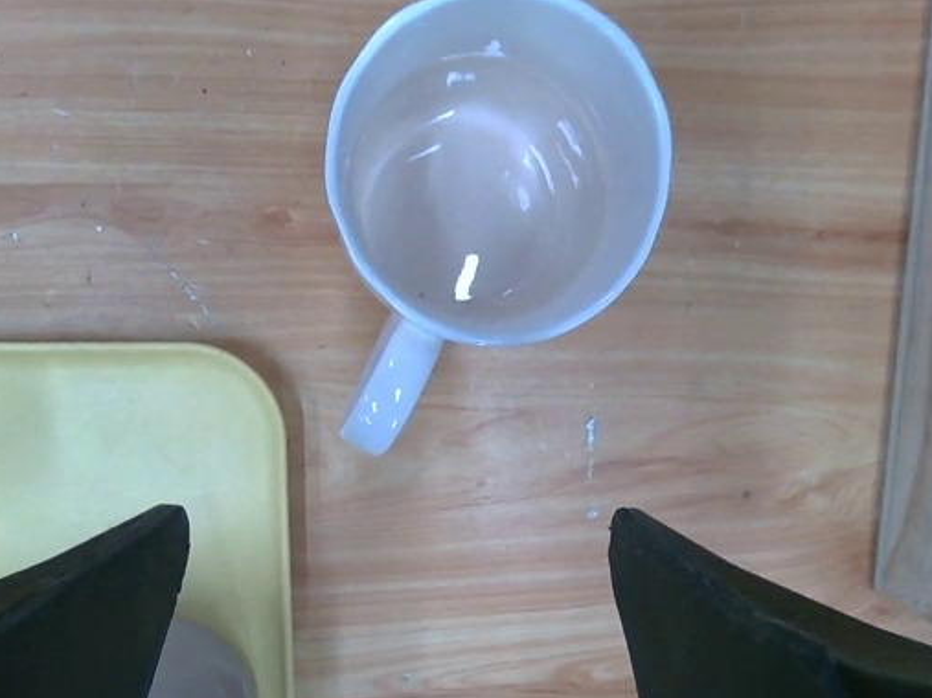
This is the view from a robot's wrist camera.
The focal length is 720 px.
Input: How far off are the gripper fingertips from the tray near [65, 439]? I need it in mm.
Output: 172
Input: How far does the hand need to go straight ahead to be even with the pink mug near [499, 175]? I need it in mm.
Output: 160
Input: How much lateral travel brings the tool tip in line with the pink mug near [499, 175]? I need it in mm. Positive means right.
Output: +33
